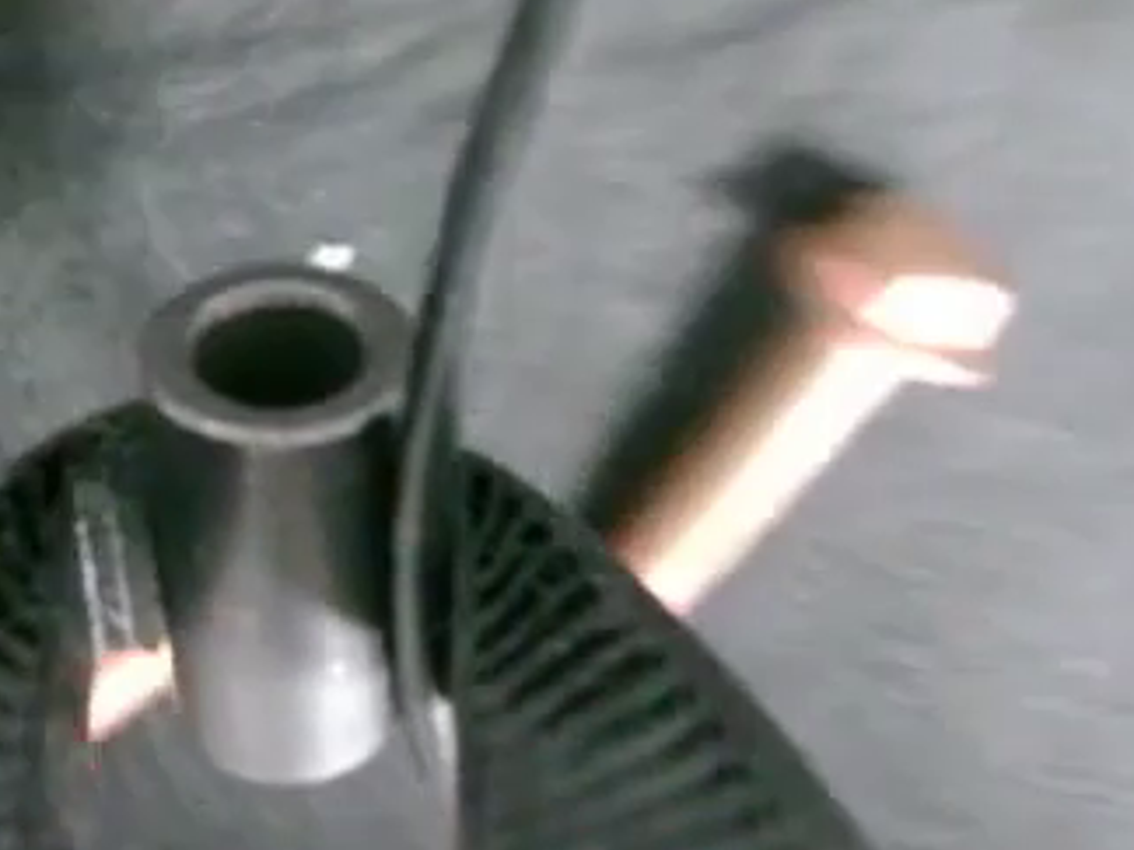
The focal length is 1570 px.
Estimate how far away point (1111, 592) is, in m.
0.194
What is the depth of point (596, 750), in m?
0.093
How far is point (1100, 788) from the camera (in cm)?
21.1
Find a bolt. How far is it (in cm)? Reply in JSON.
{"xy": [897, 306], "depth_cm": 15.8}
